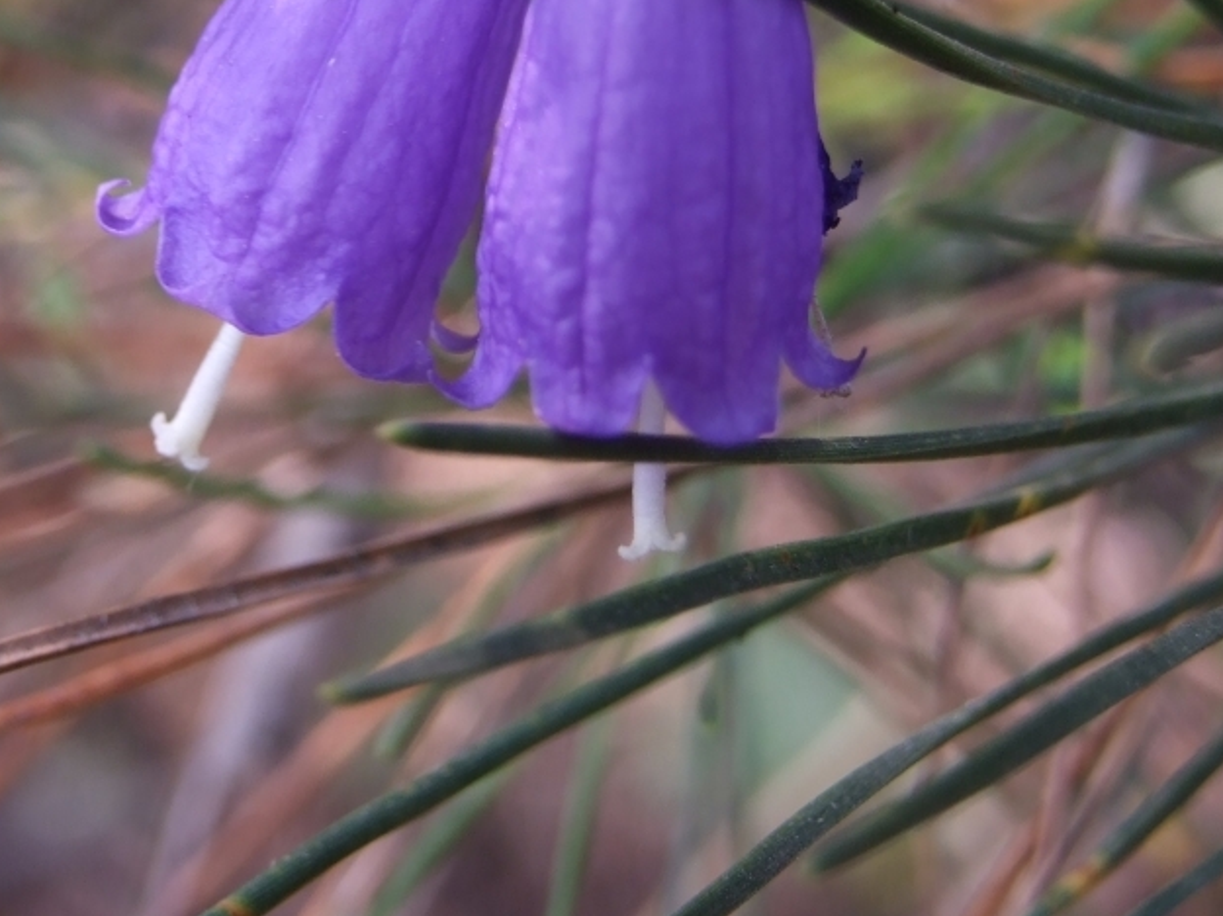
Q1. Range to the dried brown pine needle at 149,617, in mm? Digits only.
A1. 96

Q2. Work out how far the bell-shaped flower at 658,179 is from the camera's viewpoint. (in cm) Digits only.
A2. 8.7

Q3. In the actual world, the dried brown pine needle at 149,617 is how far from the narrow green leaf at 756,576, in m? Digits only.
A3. 0.024

